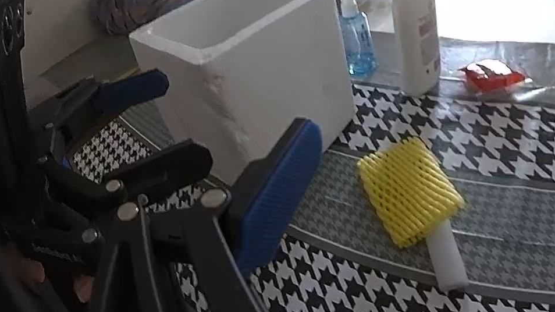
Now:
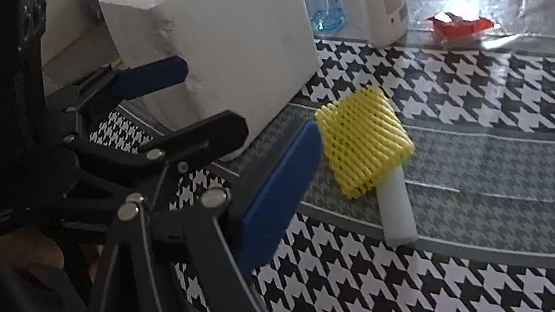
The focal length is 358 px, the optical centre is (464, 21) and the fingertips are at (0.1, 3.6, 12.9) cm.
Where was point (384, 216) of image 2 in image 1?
[436, 264]
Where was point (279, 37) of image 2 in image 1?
[319, 86]
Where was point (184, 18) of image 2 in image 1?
[232, 72]
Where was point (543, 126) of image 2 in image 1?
out of view
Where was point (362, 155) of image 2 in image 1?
[411, 207]
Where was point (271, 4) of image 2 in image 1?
[314, 56]
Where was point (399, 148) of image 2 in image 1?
[449, 202]
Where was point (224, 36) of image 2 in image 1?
[270, 89]
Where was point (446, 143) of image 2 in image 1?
[487, 195]
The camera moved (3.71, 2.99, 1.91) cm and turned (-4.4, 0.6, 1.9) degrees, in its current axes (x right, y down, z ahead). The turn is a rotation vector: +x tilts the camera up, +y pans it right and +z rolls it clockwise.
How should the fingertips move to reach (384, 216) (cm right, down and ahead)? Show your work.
Match in image 1: (436, 264)
Lens distortion: too large to triangulate
Estimated depth ≈ 21.4 cm
Right of the camera ≈ -5.4 cm
Down from the camera ≈ 13.3 cm
From the fingertips = (right, down, depth) − fingertips = (-5.4, 13.3, 21.4) − (0.1, 3.6, 12.9) = (-5.5, 9.7, 8.5) cm
Would the fingertips close on that exact spot? no
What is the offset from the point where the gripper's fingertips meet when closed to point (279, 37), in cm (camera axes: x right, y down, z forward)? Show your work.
Match in image 1: (319, 86)
Lens distortion: too large to triangulate
Estimated depth ≈ 31.9 cm
Right of the camera ≈ -18.2 cm
Down from the camera ≈ 1.6 cm
From the fingertips = (right, down, depth) − fingertips = (-18.2, 1.6, 31.9) − (0.1, 3.6, 12.9) = (-18.3, -2.0, 19.0) cm
Would the fingertips close on that exact spot? no
